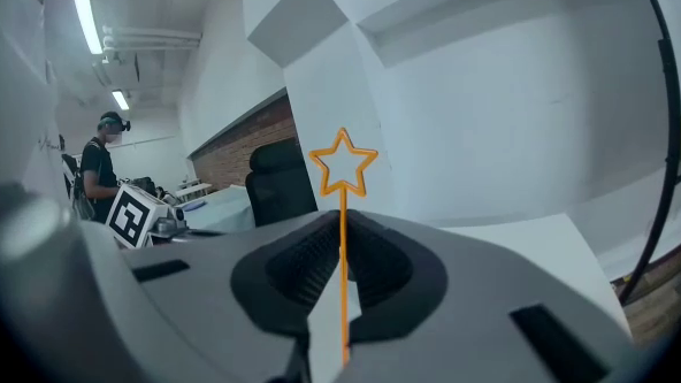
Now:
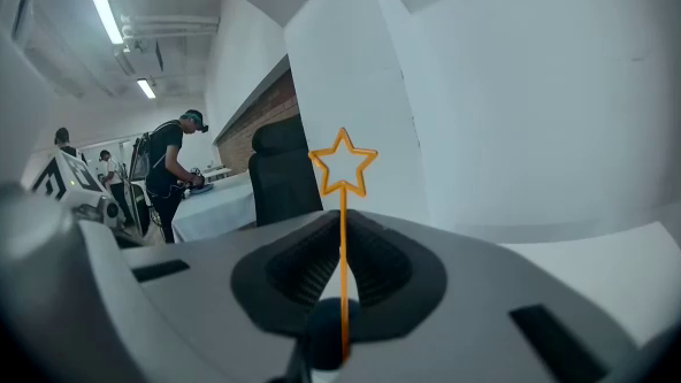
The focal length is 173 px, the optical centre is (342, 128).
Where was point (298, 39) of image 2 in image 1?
[297, 80]
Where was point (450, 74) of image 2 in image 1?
[412, 114]
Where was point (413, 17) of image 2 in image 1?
[387, 71]
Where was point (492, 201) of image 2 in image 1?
[445, 200]
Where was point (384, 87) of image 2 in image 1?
[368, 130]
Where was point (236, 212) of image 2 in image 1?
[233, 226]
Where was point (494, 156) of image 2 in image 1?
[443, 170]
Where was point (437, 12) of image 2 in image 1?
[405, 68]
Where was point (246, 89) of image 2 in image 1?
[236, 110]
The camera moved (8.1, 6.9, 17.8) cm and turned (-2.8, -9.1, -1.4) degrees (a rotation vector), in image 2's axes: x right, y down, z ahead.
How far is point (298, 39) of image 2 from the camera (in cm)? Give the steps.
Match in image 1: (297, 80)
Lens distortion: too large to triangulate
Depth ≈ 54.9 cm
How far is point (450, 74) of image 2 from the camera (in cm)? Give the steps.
Match in image 1: (412, 114)
Lens distortion: too large to triangulate
Depth ≈ 40.7 cm
